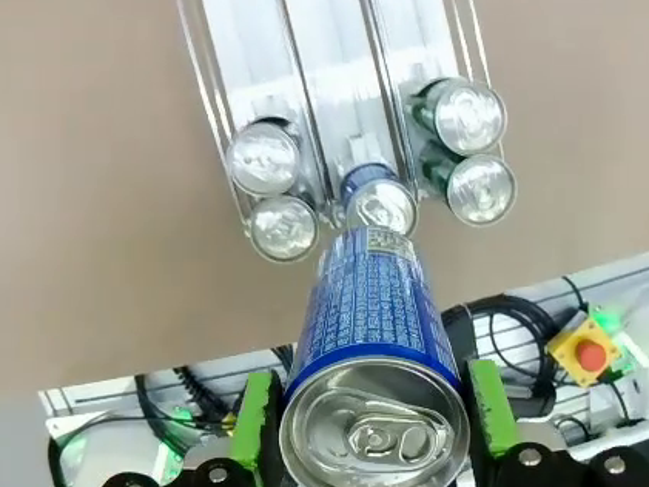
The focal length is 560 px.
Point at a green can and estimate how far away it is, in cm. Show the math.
Position in the image: (477, 184)
Endpoints: (460, 220), (472, 156)
Span in pixels = sqrt((472 - 460)^2 + (220 - 156)^2) = 65 px
True span ≈ 4.7 cm
Distance from the camera = focal length * true span / span in pixels = 560 * 4.7 / 65 = 40.5 cm
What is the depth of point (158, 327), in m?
0.57
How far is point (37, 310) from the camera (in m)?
0.56
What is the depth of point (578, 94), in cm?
51.0
